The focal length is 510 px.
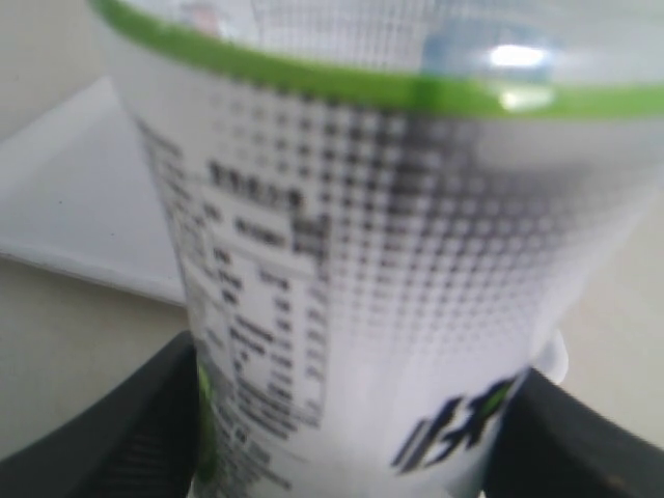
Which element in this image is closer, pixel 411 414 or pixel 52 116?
pixel 411 414

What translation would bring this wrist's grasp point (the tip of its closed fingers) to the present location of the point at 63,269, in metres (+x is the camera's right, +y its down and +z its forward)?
(-0.108, -0.016, 0.086)

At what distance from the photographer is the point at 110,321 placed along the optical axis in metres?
0.193

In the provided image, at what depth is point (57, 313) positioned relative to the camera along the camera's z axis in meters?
0.191

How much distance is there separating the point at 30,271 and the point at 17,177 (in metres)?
0.062

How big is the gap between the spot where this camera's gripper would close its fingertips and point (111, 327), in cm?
10.9

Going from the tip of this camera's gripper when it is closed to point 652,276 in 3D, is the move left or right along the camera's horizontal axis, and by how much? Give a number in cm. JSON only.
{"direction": "right", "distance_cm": 18.9}

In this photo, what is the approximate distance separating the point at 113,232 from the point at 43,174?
0.053 metres

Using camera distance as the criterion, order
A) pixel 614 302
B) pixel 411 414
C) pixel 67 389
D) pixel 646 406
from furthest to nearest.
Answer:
pixel 614 302, pixel 646 406, pixel 67 389, pixel 411 414

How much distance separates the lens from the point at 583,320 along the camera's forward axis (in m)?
0.261

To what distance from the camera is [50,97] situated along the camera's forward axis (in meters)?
0.300

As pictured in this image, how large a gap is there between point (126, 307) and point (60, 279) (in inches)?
1.14

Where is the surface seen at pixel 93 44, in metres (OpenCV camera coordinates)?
(-0.165, -0.127, 0.360)

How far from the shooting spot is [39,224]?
0.726 ft

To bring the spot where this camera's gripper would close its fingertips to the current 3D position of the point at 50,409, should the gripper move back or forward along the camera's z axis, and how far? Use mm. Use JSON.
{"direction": "forward", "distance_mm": 43}

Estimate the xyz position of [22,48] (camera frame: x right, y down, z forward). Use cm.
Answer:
(-20.0, -11.5, 33.5)

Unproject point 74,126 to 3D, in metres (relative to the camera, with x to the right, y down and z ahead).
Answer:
(-0.140, -0.054, 0.281)

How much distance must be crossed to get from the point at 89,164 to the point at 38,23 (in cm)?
17.9

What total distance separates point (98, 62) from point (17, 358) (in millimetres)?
231

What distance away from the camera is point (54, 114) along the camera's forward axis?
11.21 inches

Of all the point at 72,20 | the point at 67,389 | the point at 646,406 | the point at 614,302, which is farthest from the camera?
the point at 72,20

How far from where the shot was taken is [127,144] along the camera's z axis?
0.911ft

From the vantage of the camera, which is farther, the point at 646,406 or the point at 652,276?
the point at 652,276

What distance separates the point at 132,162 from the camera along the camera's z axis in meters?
0.267

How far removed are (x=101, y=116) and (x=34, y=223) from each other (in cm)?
9.4

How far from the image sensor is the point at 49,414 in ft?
0.532

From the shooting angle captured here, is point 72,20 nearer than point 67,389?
No
